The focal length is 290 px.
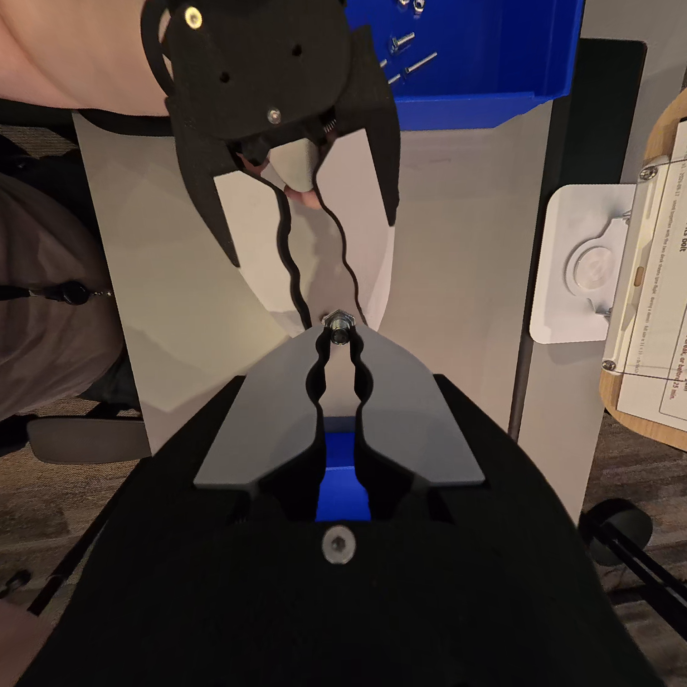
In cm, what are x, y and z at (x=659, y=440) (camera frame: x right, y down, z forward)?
(33.7, 10.3, 30.8)

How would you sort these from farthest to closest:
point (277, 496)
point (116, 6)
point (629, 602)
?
point (629, 602) > point (116, 6) > point (277, 496)

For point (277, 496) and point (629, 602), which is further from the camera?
point (629, 602)

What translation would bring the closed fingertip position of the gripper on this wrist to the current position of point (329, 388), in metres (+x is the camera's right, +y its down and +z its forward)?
(-0.021, 0.075, 0.295)

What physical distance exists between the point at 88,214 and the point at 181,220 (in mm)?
230

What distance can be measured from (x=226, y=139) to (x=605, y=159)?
0.521 meters

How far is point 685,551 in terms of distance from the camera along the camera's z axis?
173.1cm

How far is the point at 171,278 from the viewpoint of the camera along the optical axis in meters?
0.375

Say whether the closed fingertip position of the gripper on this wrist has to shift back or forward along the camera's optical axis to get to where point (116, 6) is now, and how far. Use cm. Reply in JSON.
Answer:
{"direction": "forward", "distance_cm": 5.9}

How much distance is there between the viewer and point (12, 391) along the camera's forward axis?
1.171 feet

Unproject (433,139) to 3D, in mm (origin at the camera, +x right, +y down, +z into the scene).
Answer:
(115, -259, 366)

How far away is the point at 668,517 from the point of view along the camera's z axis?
1641 millimetres

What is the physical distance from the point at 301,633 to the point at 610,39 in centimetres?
62.6

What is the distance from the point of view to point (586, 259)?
0.419 metres

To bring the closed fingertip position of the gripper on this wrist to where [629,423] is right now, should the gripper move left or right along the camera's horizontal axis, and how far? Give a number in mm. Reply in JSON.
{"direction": "right", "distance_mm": 325}

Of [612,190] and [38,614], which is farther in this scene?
[38,614]

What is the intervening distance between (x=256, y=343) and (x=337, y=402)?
0.151 m

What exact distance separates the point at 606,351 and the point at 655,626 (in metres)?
2.982

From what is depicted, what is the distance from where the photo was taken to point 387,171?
126 mm

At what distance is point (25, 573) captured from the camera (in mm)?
1259

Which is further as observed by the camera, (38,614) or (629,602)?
(629,602)

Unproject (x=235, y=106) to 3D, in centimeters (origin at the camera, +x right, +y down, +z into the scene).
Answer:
(-4.4, -9.6, 11.7)

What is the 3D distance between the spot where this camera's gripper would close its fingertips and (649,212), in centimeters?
33.9

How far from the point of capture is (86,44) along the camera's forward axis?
22.1 cm

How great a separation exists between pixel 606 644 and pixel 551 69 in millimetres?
434

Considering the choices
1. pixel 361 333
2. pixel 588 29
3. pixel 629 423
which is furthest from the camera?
pixel 588 29

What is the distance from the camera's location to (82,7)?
207 mm
